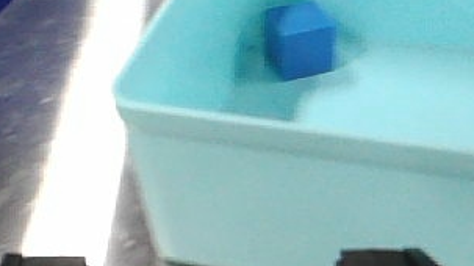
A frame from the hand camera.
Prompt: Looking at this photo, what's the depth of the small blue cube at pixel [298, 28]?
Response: Approx. 0.471 m

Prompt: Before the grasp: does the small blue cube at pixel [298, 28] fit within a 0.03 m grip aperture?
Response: No

